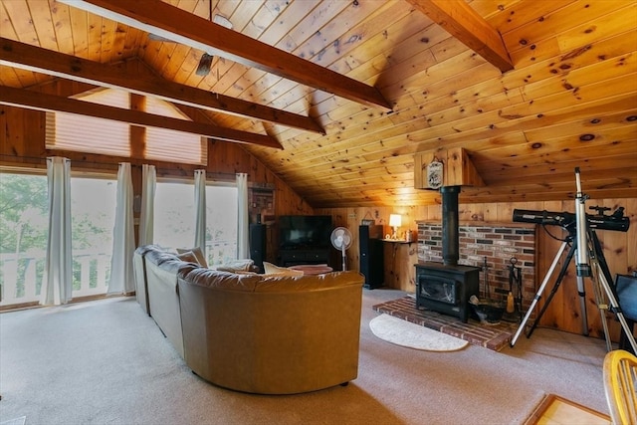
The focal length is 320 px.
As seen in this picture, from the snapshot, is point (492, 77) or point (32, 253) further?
point (32, 253)

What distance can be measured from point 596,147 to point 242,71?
369 centimetres

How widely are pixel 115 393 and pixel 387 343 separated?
2298 millimetres

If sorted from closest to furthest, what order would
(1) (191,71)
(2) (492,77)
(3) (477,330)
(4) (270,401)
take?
(4) (270,401) < (2) (492,77) < (3) (477,330) < (1) (191,71)

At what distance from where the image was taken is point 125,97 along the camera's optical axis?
5043 mm

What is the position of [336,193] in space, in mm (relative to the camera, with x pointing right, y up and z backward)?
(349, 358, -6020)

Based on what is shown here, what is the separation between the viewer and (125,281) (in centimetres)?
490

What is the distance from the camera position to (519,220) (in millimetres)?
3240

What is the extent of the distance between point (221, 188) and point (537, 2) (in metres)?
5.24

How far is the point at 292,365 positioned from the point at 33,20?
3.94m

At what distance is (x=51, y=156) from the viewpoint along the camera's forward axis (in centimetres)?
447

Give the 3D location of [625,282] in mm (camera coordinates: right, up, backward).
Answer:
(2729, -619, -2826)

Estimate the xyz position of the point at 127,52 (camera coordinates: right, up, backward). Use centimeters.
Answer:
(-282, 237, -470)

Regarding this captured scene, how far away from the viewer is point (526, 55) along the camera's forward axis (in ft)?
7.68

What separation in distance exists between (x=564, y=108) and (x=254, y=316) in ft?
9.55

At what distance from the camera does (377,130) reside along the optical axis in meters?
3.88

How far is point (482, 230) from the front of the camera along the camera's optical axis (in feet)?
13.5

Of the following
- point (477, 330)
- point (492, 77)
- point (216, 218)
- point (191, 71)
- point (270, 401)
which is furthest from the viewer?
point (216, 218)

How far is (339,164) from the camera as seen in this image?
4.99 metres

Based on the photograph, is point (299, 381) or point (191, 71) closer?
point (299, 381)

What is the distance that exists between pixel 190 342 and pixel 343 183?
3.70m

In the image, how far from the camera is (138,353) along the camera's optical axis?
2943mm

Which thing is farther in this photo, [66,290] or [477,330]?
[66,290]
